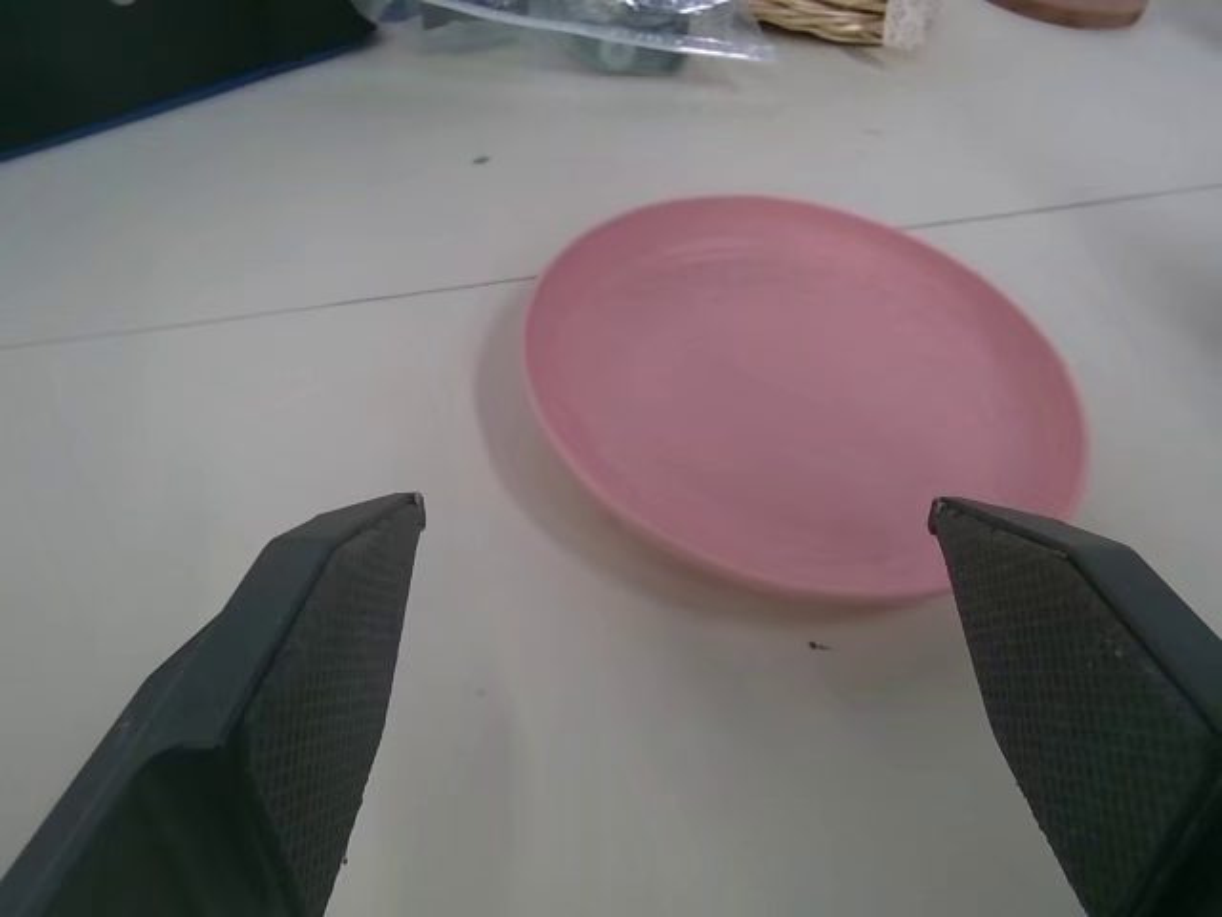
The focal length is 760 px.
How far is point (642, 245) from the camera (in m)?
0.329
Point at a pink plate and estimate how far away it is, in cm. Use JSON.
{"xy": [804, 392], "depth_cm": 28.8}
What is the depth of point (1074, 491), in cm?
24.3
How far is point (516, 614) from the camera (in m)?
0.221
